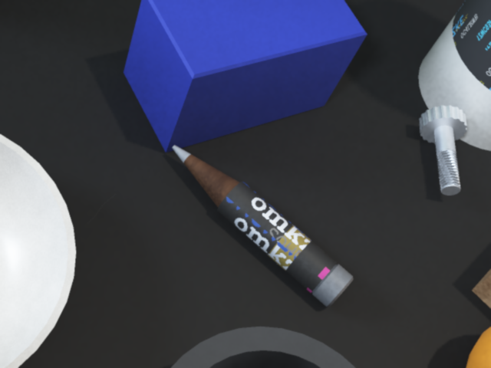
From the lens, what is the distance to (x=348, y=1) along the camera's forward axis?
19.07 inches

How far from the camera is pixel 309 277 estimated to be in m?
0.367

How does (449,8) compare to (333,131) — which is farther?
(449,8)

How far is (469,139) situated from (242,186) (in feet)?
0.474

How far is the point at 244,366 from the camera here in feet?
1.051

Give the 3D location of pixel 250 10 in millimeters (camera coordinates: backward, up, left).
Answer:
(-375, 78, -2)

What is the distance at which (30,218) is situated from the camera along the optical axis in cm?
34.2

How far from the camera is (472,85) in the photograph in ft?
1.397

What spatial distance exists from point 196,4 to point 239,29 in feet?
0.072

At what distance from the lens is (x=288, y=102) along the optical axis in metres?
0.412

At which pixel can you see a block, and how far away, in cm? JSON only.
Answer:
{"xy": [235, 62], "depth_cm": 35.7}

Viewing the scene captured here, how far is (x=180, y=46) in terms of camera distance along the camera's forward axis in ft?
1.160

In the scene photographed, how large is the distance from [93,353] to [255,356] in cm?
7.0

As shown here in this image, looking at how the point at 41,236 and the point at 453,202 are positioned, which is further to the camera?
the point at 453,202

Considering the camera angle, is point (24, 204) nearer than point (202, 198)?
Yes

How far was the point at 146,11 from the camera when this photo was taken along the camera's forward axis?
1.206ft

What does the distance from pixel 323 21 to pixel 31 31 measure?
0.143 meters

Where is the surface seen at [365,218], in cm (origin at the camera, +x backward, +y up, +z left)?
(-40.9, -1.7, -5.9)
